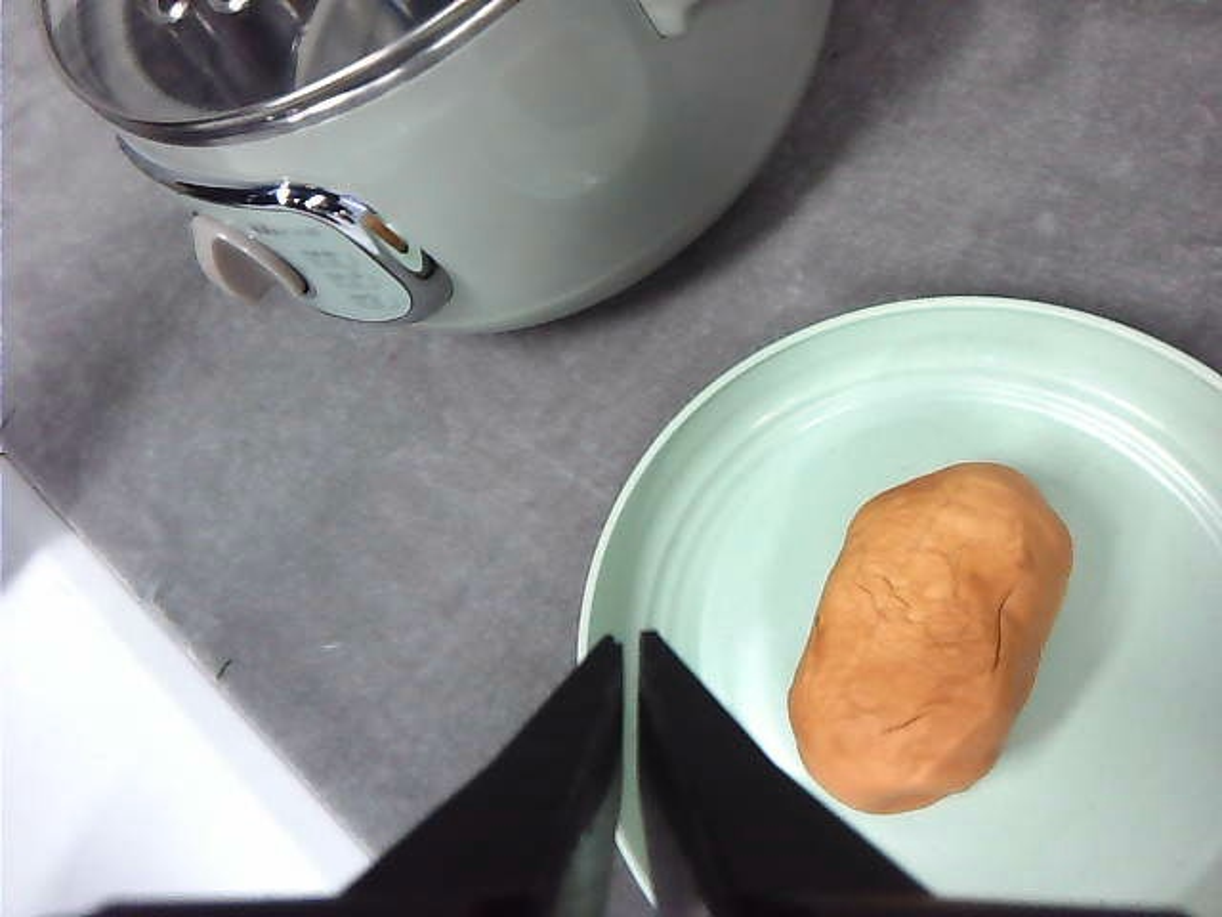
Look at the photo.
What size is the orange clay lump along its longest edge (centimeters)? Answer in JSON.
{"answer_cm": 8.7}

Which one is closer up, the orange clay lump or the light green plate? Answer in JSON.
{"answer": "orange clay lump"}

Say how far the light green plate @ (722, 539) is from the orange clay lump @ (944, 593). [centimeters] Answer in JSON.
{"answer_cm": 8.7}

